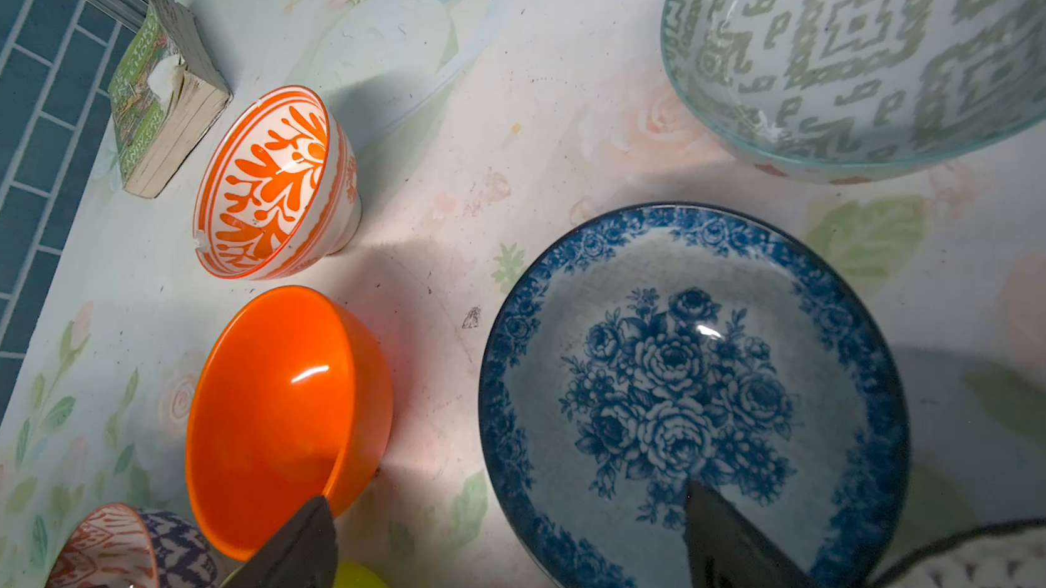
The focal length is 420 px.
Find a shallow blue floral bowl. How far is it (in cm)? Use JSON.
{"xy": [688, 354], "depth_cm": 16.7}
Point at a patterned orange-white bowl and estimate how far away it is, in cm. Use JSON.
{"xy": [279, 205], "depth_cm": 28.2}
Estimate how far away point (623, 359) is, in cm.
17.6
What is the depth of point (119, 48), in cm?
61.0
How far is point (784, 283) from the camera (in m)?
0.13
